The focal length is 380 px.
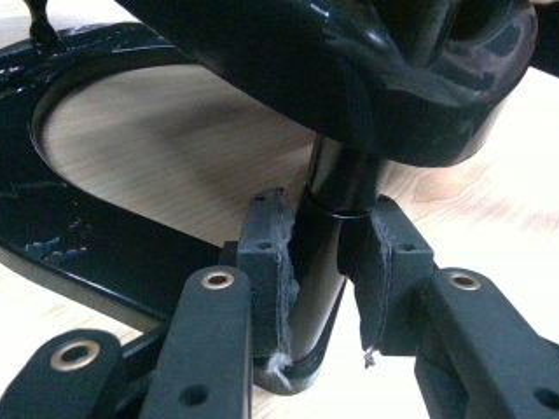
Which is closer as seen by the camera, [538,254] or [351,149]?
[351,149]

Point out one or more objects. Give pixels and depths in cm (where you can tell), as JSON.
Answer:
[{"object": "glossy black base ring", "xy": [20, 217]}, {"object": "black post", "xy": [332, 210], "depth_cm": 9.0}, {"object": "tray", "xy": [367, 72], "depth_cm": 6.4}]

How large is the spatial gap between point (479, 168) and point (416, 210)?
0.083 meters

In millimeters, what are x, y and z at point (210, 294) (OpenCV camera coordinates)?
(-12, 15, 69)

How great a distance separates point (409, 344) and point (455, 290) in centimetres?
1.9

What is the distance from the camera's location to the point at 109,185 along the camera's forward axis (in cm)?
18.6

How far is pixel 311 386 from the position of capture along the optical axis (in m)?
0.126

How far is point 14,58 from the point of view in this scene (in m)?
0.223

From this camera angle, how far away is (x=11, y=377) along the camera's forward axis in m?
0.118

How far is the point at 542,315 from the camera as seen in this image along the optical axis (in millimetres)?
172

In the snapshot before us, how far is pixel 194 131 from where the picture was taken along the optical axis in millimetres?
234

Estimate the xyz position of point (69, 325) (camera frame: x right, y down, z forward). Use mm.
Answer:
(-74, 41, 133)

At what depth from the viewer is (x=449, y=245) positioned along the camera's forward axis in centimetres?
19.6

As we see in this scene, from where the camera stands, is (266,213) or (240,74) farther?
(266,213)

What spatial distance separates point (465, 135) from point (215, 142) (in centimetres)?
17.8

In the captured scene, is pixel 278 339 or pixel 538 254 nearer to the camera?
pixel 278 339

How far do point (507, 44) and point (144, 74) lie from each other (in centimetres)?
25.9

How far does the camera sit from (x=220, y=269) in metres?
0.076
